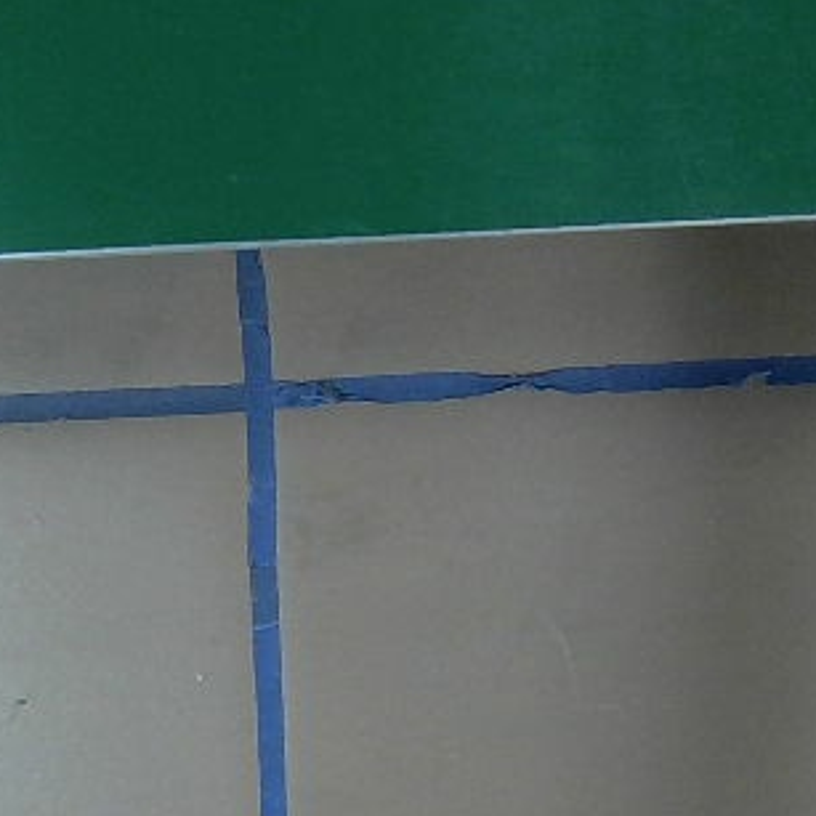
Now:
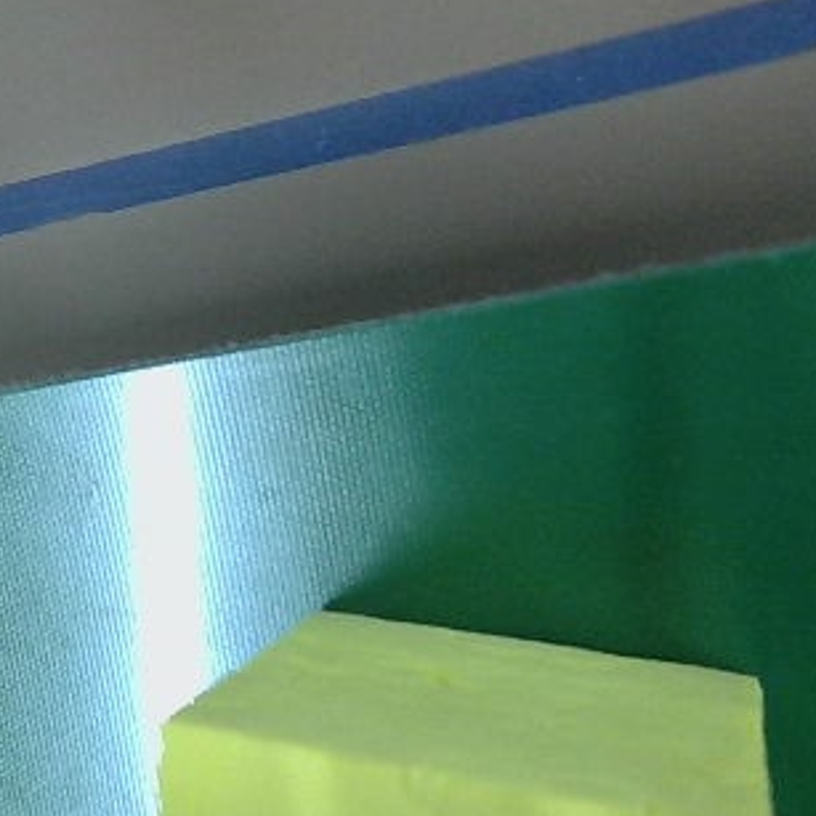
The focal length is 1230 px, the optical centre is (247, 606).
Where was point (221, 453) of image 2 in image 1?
out of view
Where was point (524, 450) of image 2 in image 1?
out of view
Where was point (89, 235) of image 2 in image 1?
out of view
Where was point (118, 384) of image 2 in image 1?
out of view
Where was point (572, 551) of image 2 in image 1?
out of view
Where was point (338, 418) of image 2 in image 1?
out of view
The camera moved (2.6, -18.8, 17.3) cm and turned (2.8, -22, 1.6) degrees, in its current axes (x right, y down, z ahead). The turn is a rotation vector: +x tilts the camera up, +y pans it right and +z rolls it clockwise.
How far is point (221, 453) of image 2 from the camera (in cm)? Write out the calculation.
In image 1: out of view, so can't triangulate
Estimated depth ≈ 18.4 cm
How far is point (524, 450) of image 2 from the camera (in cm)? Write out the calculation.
In image 1: out of view, so can't triangulate
Estimated depth ≈ 16.9 cm
